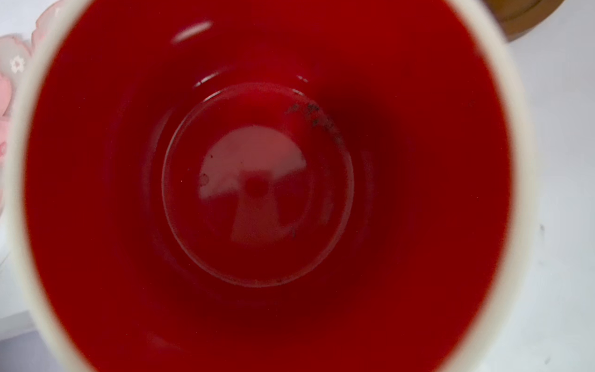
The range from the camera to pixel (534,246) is twenty-two centimetres.
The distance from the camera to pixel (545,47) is twenty-three centimetres.
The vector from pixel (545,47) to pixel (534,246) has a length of twelve centimetres.
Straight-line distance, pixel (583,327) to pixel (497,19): seventeen centimetres.
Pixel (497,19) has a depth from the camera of twenty-two centimetres.
